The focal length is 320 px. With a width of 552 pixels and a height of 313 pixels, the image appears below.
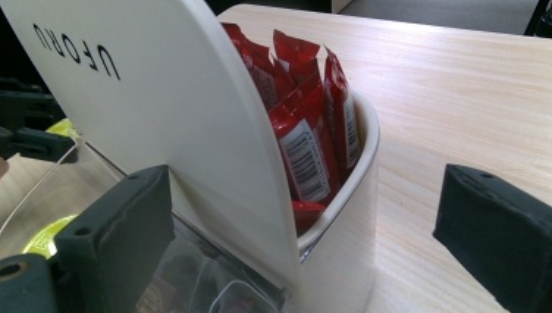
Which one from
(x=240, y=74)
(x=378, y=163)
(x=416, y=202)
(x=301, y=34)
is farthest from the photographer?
(x=301, y=34)

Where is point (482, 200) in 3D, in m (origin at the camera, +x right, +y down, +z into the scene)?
(0.049, 0.011, 0.075)

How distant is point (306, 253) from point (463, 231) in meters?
0.04

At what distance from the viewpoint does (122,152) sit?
0.12m

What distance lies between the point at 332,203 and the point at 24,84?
33.8 cm

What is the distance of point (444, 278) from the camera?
19.8cm

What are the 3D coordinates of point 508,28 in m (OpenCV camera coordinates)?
(0.954, -0.524, 1.301)

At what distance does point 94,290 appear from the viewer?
0.06 meters

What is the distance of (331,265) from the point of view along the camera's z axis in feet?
0.36

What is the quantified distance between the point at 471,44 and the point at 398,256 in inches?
10.49

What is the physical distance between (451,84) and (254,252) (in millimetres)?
299

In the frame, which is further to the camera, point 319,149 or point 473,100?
point 473,100

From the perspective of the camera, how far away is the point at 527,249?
0.213 feet

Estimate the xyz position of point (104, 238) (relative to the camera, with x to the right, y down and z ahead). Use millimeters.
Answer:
(-32, 16, 60)

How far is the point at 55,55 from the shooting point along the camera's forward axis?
0.10 m

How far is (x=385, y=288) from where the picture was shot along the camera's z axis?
0.663 ft

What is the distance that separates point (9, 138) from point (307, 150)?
252 mm

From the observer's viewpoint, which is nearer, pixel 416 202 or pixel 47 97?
pixel 416 202

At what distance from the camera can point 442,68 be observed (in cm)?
33.3

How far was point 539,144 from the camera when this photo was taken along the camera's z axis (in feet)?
0.80

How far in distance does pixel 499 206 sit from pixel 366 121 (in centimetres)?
5.4

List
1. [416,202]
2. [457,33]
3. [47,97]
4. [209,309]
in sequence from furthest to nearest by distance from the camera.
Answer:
1. [457,33]
2. [47,97]
3. [416,202]
4. [209,309]

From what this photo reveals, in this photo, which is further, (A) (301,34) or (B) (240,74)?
(A) (301,34)
